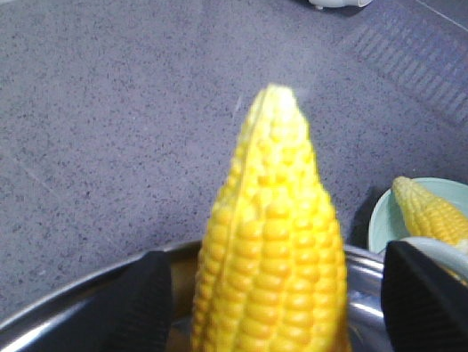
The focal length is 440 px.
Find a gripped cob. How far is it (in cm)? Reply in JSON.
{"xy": [270, 325], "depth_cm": 9.7}
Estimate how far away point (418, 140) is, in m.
0.446
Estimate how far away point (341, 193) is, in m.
0.353
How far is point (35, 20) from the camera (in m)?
0.365
